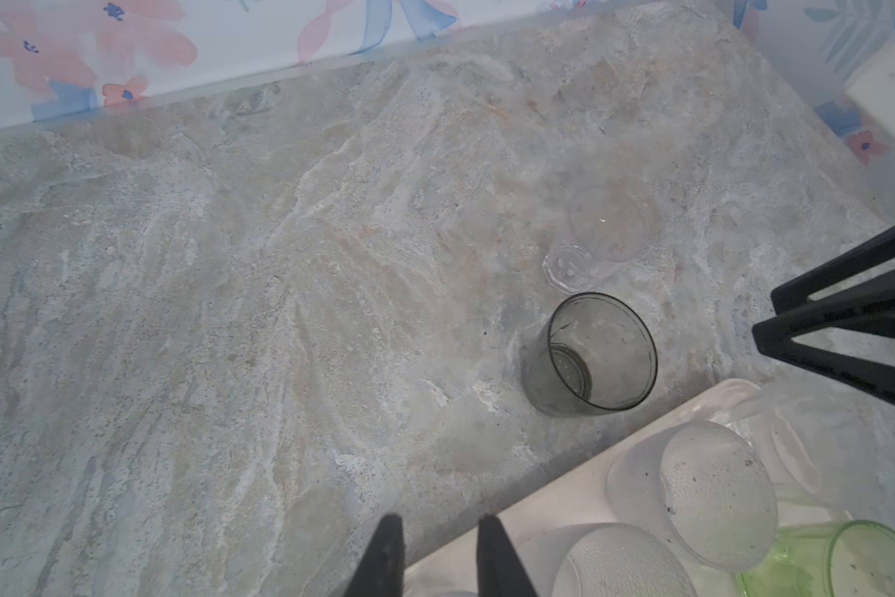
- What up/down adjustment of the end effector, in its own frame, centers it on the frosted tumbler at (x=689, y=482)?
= down 10.9 cm
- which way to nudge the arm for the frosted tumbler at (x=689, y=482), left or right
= right
